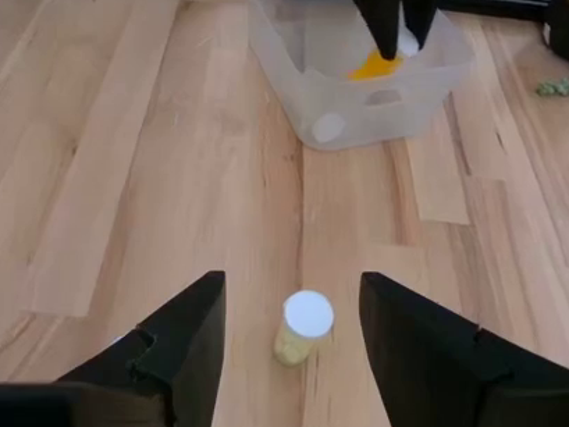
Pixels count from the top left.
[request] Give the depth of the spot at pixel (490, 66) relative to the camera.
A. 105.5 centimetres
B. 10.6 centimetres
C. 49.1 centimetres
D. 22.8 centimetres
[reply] C
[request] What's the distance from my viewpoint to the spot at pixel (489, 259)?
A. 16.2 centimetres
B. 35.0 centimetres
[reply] B
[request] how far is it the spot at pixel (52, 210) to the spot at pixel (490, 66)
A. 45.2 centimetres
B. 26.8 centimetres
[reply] A
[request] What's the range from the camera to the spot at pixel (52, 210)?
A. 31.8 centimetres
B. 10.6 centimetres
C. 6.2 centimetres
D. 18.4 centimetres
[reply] A
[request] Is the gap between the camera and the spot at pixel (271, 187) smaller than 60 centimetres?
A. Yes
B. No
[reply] A
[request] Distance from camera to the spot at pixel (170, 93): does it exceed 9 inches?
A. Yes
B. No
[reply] A
